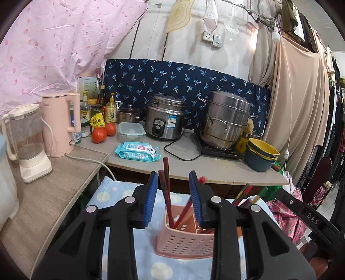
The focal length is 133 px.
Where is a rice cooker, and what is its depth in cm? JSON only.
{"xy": [165, 117], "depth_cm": 74.0}
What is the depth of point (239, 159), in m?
0.781
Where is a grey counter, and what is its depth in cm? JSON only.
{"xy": [215, 166], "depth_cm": 65.0}
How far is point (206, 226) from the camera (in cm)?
6.4
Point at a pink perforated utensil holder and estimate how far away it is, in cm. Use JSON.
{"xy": [185, 239], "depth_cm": 18.6}
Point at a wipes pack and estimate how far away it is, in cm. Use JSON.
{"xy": [138, 151], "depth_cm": 55.9}
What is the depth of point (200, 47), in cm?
91.6
